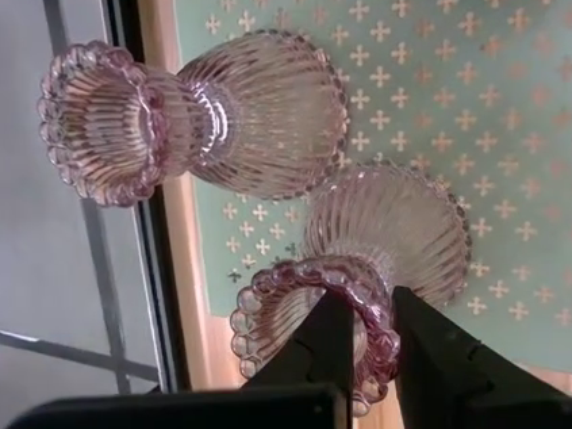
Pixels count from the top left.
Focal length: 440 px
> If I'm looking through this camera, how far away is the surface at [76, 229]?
Roughly 5.6 feet.
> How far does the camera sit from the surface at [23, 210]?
It's roughly 5.9 feet from the lens.
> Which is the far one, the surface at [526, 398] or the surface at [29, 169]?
The surface at [29, 169] is further.
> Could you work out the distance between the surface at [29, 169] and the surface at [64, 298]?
I'd say 1.7 feet.
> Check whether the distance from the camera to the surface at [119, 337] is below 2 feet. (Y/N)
N
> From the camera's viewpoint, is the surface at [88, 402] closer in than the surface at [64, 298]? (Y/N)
Y
